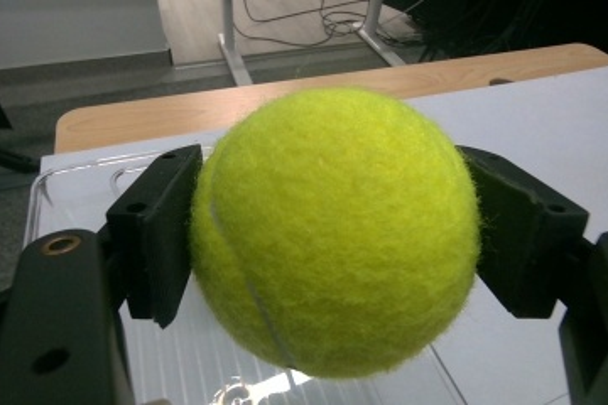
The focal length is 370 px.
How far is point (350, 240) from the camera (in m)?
0.071
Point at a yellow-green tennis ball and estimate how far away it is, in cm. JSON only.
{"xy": [335, 223], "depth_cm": 7.2}
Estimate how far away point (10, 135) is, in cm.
131.0
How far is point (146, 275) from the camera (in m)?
0.079
